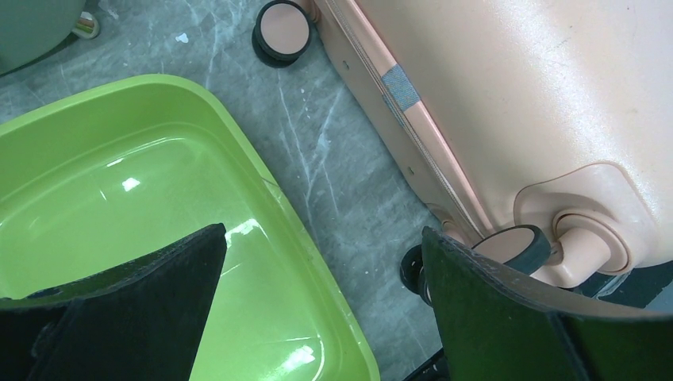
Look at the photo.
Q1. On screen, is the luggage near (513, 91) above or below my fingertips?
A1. In the photo, the luggage near (513, 91) is above the fingertips.

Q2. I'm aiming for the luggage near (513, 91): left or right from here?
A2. Confirmed: right.

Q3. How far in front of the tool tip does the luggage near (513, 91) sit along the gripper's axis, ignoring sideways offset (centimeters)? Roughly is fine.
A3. About 8 centimeters, forward only.

